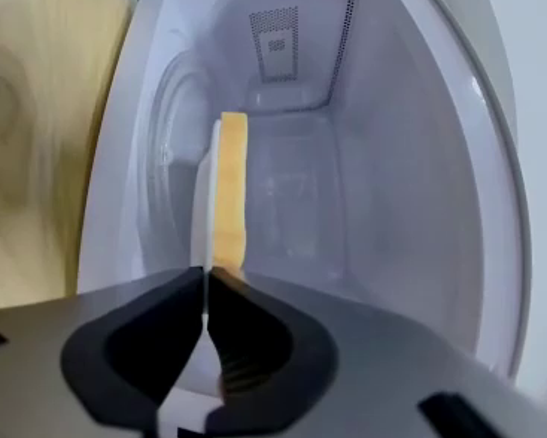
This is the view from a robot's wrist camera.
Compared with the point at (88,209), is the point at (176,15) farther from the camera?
yes

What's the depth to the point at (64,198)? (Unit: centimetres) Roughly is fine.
That's 10 cm.

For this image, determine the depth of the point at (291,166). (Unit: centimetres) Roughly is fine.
The point at (291,166) sits about 40 cm away.

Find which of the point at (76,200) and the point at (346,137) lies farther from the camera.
Looks like the point at (346,137).

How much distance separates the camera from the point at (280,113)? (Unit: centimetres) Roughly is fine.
The point at (280,113) sits about 39 cm away.

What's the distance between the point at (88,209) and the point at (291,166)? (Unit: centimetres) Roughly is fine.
Somewhere around 34 cm.

